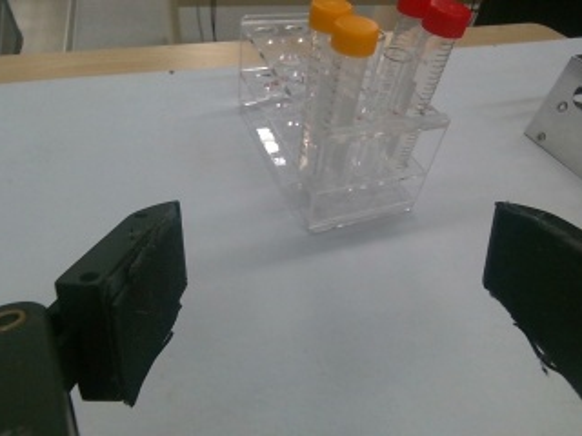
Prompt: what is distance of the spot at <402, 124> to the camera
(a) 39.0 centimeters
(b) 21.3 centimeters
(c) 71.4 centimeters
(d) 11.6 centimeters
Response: b

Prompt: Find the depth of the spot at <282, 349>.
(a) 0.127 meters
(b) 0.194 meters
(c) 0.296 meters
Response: b

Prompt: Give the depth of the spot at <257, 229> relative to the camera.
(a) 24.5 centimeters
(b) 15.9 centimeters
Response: a

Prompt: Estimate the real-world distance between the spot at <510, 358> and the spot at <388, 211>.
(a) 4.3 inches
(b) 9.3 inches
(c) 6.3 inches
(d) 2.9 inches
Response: a

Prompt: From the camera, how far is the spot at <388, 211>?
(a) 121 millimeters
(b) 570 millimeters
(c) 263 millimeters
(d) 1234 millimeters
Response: c

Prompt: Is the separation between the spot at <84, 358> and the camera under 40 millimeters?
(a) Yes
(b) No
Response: b

